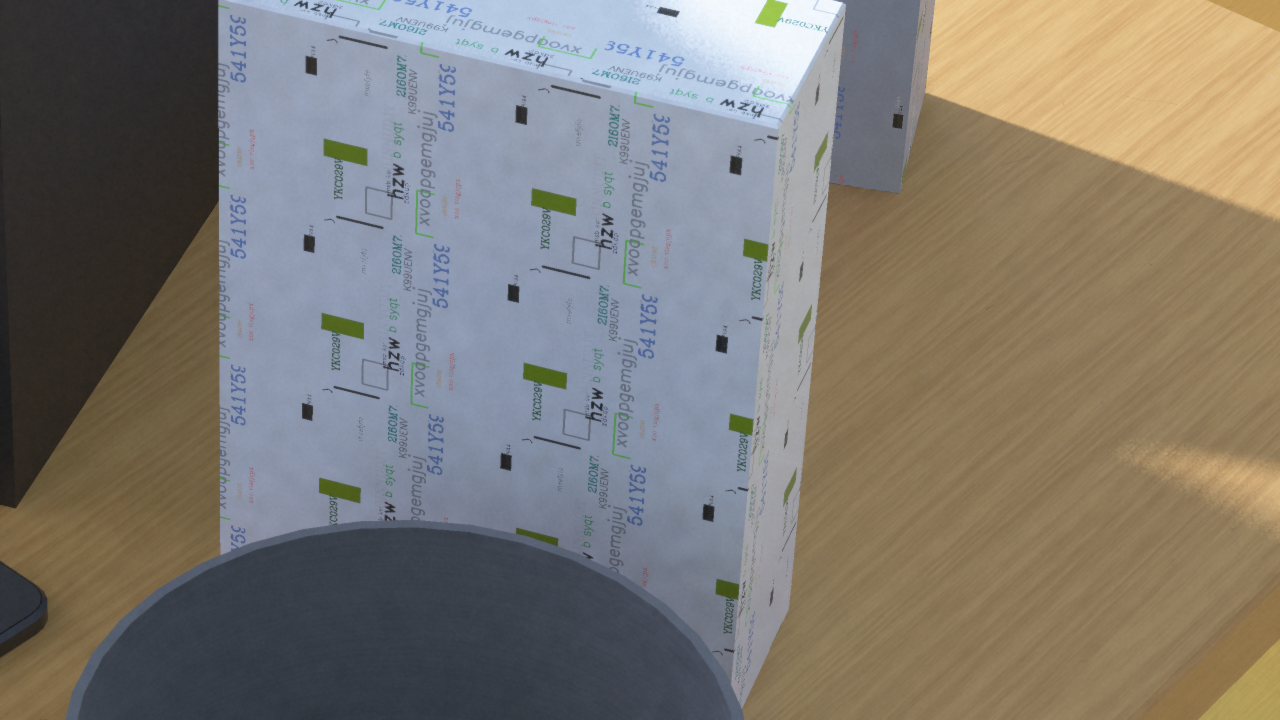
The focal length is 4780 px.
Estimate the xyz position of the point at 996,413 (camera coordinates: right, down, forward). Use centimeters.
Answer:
(10.8, 1.6, 145.0)

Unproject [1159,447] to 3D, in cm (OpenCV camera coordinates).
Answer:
(15.6, 2.6, 144.1)

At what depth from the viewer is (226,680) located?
1257 mm

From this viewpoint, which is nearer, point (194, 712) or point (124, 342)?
point (194, 712)

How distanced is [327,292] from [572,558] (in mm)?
102

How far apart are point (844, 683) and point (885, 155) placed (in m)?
0.237

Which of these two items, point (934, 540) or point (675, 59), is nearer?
point (675, 59)

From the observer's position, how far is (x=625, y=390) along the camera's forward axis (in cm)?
126.5

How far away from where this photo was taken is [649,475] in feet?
4.197

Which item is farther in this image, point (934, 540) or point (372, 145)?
point (934, 540)

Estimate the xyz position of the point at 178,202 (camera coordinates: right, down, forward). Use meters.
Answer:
(-0.142, -0.049, 1.474)

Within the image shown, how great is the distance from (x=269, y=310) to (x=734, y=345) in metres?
0.132

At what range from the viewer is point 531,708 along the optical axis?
1.276 meters

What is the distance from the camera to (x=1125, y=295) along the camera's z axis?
1.500 metres

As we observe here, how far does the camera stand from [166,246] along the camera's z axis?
1473 millimetres

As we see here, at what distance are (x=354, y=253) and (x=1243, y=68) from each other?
44.1cm

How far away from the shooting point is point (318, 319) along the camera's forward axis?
1.284 metres

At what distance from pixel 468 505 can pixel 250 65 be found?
0.473 feet

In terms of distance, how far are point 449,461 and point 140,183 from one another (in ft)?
0.608

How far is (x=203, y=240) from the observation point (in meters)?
1.497

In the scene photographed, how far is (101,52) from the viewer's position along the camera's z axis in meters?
1.373
